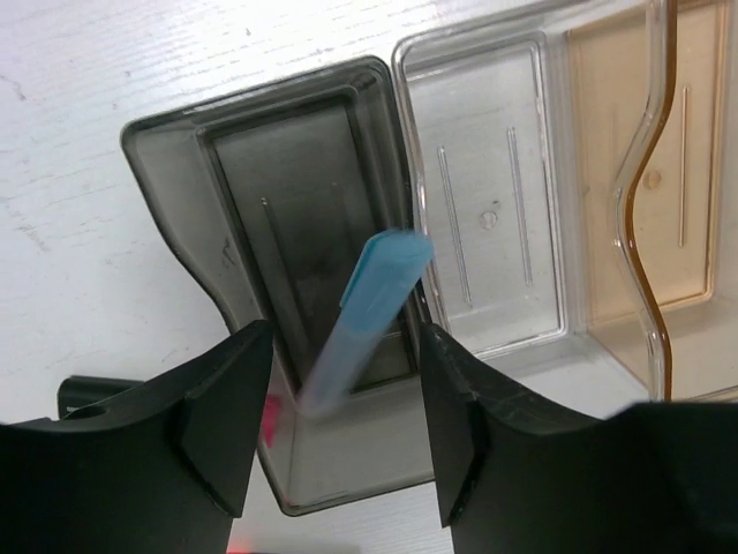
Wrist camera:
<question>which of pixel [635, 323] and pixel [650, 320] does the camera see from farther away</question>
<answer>pixel [635, 323]</answer>
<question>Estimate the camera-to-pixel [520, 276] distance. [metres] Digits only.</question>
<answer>0.228</answer>
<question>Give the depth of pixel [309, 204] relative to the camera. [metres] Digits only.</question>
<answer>0.204</answer>
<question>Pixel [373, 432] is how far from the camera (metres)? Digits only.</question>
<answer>0.217</answer>
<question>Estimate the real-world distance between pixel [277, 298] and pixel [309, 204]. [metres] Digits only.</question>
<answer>0.048</answer>
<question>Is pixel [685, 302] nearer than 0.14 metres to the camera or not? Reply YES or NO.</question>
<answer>NO</answer>
